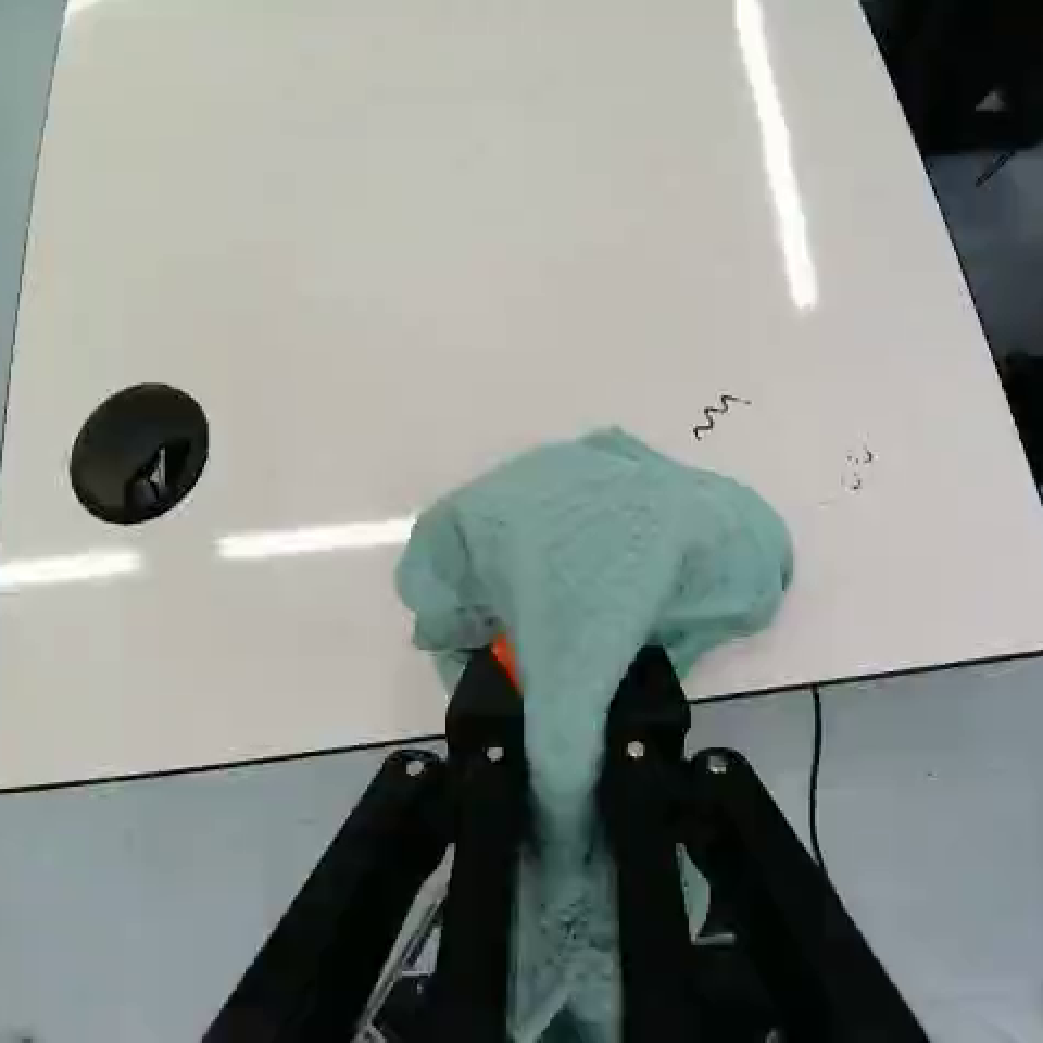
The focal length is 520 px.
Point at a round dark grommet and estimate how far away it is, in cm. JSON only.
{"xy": [140, 455], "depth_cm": 29.8}
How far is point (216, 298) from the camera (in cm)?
32.3
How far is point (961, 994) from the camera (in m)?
0.885
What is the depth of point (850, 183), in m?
0.319
